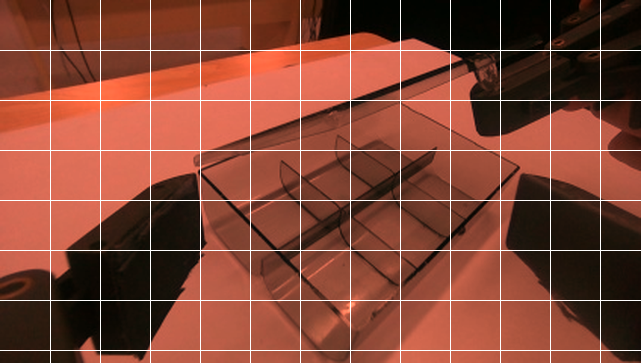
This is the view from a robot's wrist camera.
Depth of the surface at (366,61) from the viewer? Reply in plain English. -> That's 46.7 cm.
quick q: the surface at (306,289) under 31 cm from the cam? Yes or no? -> Yes
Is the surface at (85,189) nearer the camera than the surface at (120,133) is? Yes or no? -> Yes
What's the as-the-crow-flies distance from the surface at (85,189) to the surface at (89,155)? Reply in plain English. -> Straight line: 4.1 cm.
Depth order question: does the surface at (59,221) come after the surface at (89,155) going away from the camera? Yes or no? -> No
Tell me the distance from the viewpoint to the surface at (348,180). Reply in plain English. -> Depth: 26.5 cm.
